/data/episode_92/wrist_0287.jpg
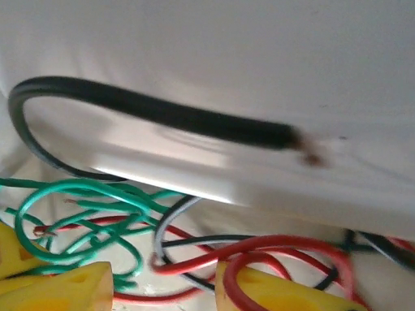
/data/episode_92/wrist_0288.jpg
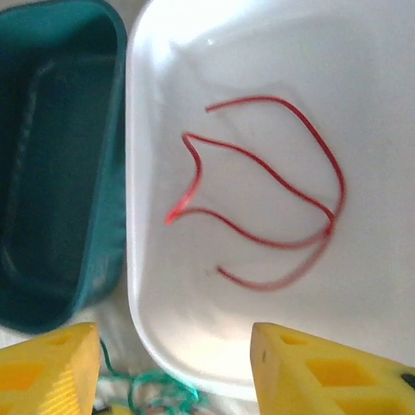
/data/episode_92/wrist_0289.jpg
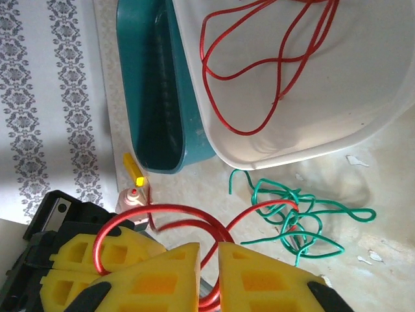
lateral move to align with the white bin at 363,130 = 74 millimeters right
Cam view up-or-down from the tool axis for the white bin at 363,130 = up
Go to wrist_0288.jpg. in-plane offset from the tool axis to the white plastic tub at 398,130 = 134 millimeters right, 29 millimeters up
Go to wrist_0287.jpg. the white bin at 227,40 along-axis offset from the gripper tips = 60 millimeters
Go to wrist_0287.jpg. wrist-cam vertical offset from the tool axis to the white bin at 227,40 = 60 millimeters up
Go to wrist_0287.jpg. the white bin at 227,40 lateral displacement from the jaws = 24 millimeters right
